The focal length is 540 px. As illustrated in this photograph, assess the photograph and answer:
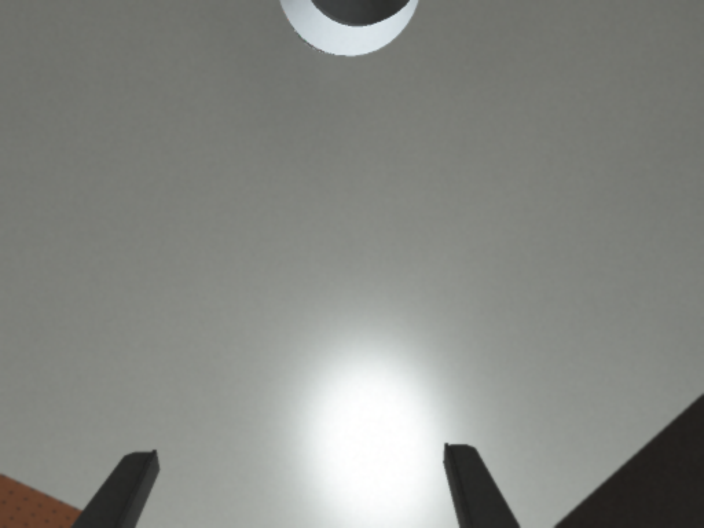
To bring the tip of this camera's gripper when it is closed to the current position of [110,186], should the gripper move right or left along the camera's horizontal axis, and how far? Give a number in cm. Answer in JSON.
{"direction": "left", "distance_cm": 10.9}

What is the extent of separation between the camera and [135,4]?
0.240 metres

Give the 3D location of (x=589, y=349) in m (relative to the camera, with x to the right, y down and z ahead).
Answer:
(0.144, 0.052, 0.327)

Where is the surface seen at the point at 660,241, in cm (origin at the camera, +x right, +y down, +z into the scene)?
(17.5, -1.3, 30.4)

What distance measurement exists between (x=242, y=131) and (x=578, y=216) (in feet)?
0.605

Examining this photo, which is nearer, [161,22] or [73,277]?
[161,22]

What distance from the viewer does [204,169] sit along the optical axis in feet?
0.882

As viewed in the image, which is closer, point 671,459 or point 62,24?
point 62,24

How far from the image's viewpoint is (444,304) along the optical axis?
30.8cm

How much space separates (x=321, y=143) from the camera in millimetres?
269

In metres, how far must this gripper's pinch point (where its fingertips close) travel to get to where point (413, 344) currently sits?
0.202

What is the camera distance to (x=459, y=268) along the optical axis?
30.0 centimetres

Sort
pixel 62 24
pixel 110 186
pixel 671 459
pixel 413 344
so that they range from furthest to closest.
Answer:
pixel 671 459
pixel 413 344
pixel 110 186
pixel 62 24

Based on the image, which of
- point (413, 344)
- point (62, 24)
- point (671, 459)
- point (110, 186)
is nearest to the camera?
point (62, 24)

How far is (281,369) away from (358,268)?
0.251 ft

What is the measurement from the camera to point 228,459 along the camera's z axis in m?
0.335

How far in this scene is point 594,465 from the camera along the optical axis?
361 mm

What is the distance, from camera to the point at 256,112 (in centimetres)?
26.1

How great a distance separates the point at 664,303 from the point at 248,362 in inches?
9.78

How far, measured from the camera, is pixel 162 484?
0.338m

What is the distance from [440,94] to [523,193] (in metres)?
0.070

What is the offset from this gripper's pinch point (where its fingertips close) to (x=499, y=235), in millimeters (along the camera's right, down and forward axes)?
(92, -58, 176)

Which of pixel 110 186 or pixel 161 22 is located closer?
pixel 161 22

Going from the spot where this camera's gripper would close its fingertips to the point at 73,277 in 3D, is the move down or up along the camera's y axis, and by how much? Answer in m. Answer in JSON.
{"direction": "up", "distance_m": 0.036}

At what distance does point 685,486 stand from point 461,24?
1.602ft

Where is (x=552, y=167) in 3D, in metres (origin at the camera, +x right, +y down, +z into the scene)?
(0.105, -0.051, 0.283)

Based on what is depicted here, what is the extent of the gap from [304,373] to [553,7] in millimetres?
232
